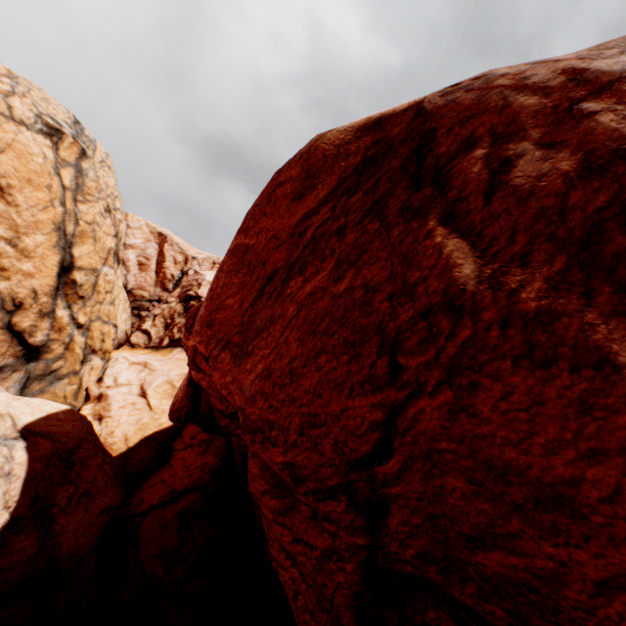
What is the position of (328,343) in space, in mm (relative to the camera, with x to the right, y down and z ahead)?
(210, 427, 4336)

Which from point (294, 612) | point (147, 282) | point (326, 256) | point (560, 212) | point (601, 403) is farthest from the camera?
point (147, 282)

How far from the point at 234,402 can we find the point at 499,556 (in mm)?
4889

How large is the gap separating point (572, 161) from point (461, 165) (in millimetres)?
1182

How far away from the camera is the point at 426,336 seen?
3.59 m

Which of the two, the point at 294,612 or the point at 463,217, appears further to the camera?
the point at 294,612

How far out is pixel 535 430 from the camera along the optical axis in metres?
2.83

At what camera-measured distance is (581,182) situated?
11.2 ft

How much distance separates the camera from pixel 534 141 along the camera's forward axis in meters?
3.94

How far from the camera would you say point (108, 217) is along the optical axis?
73.6ft

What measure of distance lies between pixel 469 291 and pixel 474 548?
9.03ft

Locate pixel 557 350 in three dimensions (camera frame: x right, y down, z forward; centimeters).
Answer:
(223, 34, 286)

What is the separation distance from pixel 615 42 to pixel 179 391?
647 inches

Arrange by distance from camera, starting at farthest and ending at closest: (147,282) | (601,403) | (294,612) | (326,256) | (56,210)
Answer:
(147,282)
(56,210)
(294,612)
(326,256)
(601,403)

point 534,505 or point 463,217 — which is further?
point 463,217

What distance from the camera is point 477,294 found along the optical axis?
3.33m

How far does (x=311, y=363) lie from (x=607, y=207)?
3.73 metres

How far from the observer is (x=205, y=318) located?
7.12 metres

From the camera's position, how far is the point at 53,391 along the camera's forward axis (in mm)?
19234

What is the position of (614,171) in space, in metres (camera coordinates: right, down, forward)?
(3.22, -1.51, 3.34)

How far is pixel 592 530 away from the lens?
2.53 meters

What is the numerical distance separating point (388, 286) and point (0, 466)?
7274 mm

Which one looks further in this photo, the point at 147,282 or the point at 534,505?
the point at 147,282
